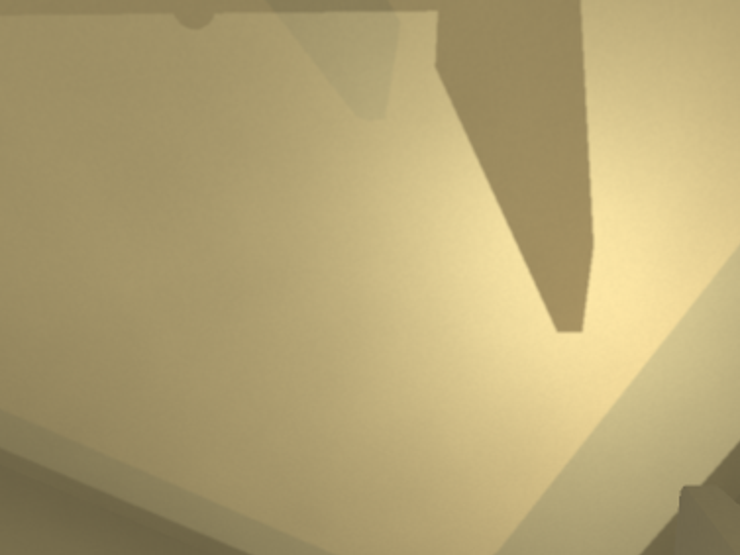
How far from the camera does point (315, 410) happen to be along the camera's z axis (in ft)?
0.477

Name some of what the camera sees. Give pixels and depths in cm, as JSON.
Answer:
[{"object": "tray", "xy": [397, 277], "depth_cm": 13.5}]

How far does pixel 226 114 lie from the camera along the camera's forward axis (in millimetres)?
126

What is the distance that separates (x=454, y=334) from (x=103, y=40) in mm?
69

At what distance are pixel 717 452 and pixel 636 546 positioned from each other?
0.079ft

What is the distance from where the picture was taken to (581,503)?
152 mm

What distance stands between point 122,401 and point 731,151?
0.346 feet

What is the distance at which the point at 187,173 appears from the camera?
130 mm

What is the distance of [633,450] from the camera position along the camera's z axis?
147 mm

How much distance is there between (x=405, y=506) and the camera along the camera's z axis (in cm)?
15.3

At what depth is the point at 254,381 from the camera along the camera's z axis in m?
0.143

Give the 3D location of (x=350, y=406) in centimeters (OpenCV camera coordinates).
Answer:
(-0.3, 2.2, 14.5)

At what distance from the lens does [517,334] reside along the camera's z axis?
13.9cm

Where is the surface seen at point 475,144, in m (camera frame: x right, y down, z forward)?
(0.016, -0.020, 0.126)
